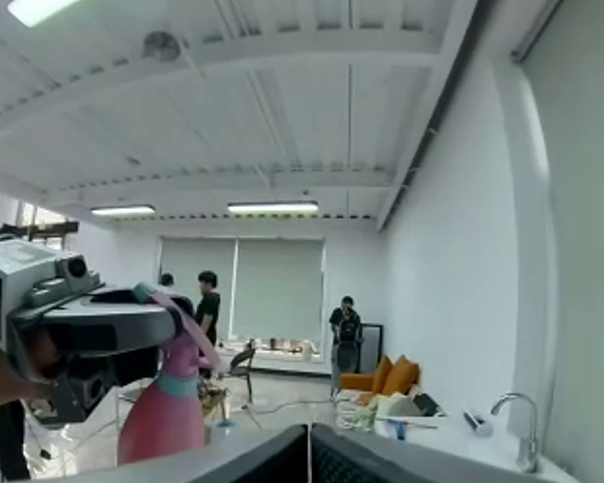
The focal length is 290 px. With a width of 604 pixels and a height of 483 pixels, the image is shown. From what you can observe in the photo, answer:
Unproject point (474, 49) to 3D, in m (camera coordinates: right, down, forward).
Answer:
(0.925, -1.081, 1.346)

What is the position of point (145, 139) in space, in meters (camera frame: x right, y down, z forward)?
(-1.562, -1.047, 2.732)

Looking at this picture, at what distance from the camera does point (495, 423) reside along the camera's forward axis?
3.009ft

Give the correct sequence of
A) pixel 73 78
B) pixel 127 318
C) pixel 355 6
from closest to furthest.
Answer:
1. pixel 127 318
2. pixel 355 6
3. pixel 73 78

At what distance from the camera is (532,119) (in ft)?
3.546

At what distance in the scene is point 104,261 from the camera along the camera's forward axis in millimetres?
4672

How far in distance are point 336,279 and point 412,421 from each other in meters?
3.334

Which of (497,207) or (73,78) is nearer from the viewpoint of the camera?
(497,207)

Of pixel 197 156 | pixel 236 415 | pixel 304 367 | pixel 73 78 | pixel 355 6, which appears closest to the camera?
pixel 355 6

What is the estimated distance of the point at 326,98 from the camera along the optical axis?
7.076 ft

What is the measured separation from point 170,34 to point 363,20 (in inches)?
40.32

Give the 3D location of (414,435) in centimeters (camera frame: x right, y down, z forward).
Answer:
(44.4, 76.1, 96.6)

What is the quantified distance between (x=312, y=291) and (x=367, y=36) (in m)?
3.519

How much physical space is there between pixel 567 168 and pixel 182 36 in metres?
2.115

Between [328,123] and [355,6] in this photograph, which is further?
[328,123]

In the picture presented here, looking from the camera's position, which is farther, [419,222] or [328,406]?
[328,406]

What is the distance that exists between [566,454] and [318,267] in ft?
12.807

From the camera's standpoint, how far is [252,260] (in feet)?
15.177

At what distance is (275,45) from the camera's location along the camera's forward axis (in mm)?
1571

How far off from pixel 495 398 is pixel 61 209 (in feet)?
18.984

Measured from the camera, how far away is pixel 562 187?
93.2cm

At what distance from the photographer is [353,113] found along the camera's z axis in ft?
7.616

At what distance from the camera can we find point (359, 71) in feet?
6.058
